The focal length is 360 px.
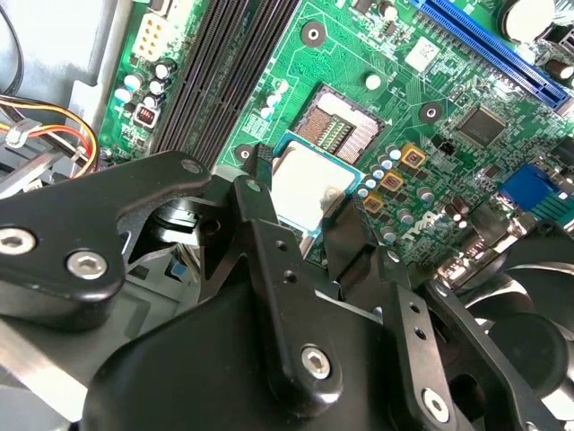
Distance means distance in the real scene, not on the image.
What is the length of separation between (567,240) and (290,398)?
155 mm

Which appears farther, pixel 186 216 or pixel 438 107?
pixel 438 107

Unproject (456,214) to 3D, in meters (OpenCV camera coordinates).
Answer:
(0.102, 0.000, 0.212)

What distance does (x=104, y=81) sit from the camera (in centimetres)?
19.7

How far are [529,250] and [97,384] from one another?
0.184m

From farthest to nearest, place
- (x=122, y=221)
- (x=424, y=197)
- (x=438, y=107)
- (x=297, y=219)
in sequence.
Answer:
(x=424, y=197) > (x=438, y=107) > (x=297, y=219) > (x=122, y=221)

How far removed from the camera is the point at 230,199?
11.2cm

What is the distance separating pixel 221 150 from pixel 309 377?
16.3 cm

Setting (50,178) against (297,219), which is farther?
(50,178)

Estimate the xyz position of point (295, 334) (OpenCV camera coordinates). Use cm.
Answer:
(0.2, 2.3, 6.7)

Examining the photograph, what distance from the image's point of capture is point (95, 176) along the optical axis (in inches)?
3.25

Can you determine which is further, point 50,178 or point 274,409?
point 50,178

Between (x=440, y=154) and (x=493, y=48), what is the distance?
0.059 meters

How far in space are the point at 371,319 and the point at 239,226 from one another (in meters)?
0.044

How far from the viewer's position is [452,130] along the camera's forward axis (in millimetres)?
195

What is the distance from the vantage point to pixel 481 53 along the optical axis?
16.2cm

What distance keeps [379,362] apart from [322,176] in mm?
86

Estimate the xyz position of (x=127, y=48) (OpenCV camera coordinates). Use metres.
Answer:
(-0.081, -0.084, 0.179)

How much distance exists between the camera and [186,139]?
0.659 ft

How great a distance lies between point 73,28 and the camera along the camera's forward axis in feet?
0.621

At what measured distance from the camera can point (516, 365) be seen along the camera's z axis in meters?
0.147

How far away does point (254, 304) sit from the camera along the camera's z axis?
78 millimetres

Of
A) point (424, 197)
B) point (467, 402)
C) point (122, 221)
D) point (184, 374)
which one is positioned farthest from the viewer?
point (424, 197)
